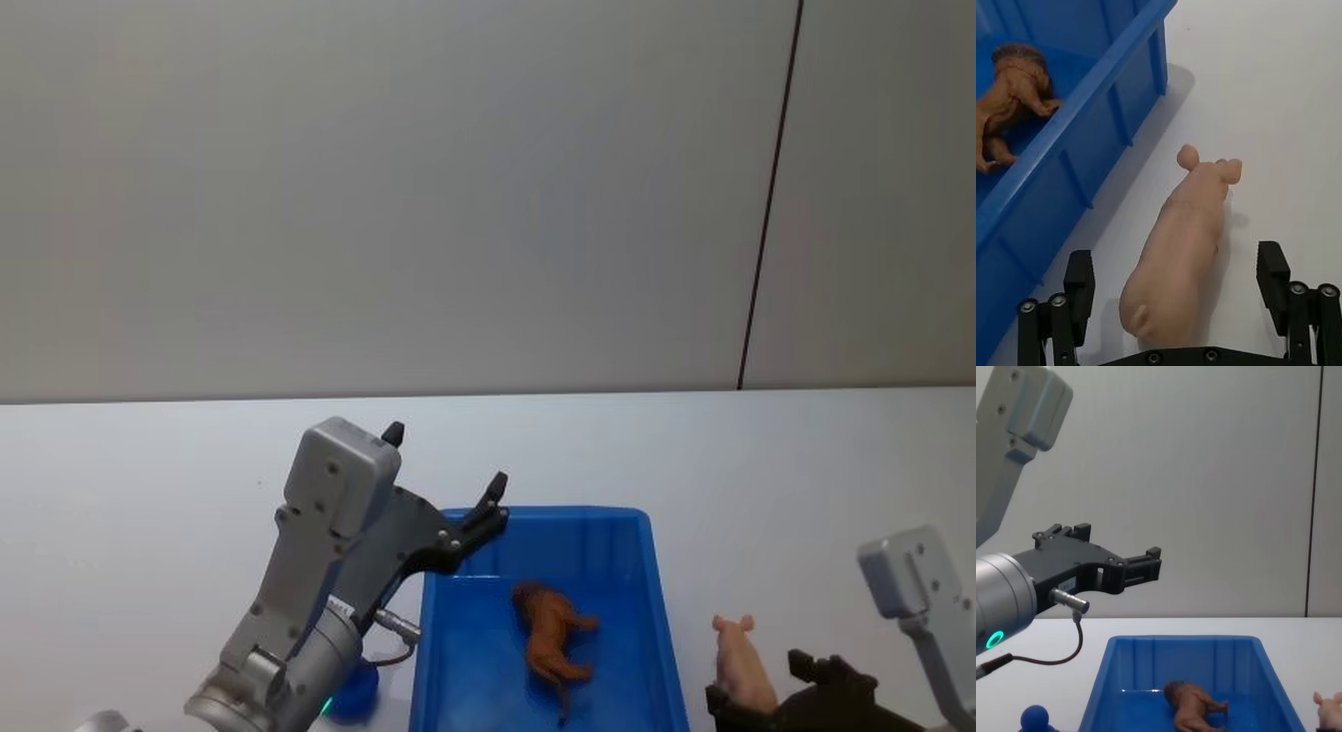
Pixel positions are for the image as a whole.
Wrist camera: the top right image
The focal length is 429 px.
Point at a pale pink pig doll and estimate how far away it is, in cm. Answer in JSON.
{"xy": [1180, 243], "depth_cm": 17.1}
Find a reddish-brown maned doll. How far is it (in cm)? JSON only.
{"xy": [996, 111], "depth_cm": 24.8}
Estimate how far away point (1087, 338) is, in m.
0.197
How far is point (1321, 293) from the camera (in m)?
0.144
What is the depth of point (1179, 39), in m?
0.325
